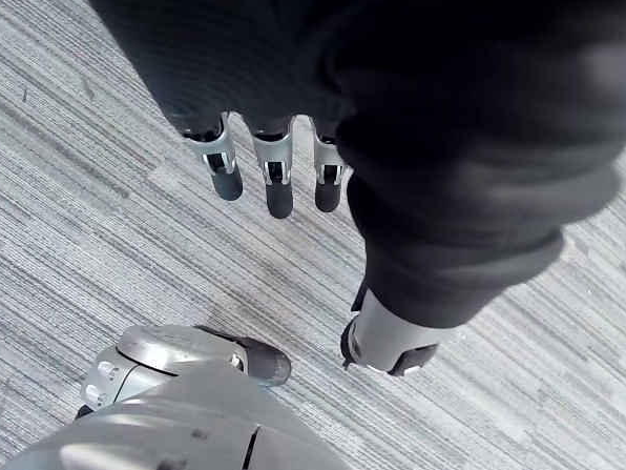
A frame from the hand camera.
Query: Quick one: depth of the surface at (32, 379), in cm?
Result: Approximately 46.1 centimetres.
Query: Give the 3D distance separating the surface at (514, 314) and the surface at (185, 95). Give it in cm.
Result: Approximately 74.9 centimetres.
Query: Would you say the surface at (180, 155) lies more than 80 centimetres from where the camera is? Return a boolean.
Result: False
Query: Looking at this photo, what's the depth of the surface at (185, 95), in cm?
Result: Approximately 9.1 centimetres.
